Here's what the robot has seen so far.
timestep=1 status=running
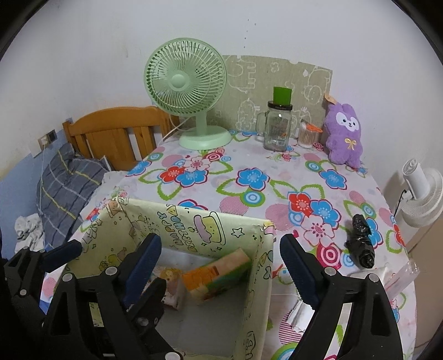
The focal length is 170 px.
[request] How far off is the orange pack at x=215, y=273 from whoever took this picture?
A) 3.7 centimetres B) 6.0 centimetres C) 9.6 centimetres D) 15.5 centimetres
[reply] D
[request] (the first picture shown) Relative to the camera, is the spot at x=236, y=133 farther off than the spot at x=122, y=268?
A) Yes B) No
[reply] A
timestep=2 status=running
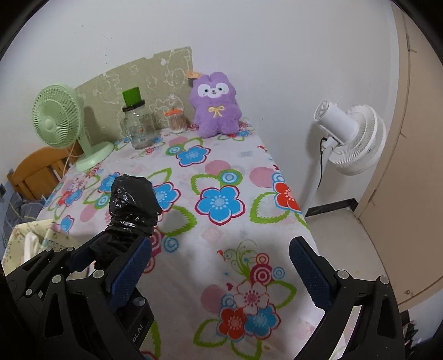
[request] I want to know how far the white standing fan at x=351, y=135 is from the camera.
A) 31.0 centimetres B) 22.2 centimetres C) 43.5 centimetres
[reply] C
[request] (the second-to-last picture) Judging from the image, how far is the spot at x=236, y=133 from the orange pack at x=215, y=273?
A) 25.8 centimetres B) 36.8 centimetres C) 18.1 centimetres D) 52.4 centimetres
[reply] D
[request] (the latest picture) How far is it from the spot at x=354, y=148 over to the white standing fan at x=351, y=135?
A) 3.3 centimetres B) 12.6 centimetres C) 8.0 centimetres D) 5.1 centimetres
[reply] D
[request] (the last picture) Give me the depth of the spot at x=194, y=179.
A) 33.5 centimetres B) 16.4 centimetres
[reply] A
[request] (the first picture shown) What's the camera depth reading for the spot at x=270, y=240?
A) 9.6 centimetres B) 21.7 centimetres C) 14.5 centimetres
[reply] C
